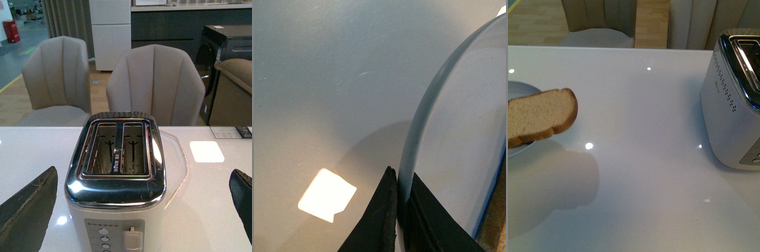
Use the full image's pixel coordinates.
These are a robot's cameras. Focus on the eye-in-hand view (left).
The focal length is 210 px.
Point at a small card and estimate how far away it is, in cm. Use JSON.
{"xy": [233, 132], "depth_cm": 72.4}
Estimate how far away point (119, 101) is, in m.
1.077
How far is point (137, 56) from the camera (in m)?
1.065
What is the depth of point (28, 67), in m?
1.362
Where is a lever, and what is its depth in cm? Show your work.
Location: (132, 239)
Edges: (123, 239), (143, 239)
Size in the image = 143 - 123 = 20 px
Actual size ≈ 3.0 cm
Distance from the camera = focal length · actual size / size in the image = 210 · 3.0 / 20 = 31.5 cm
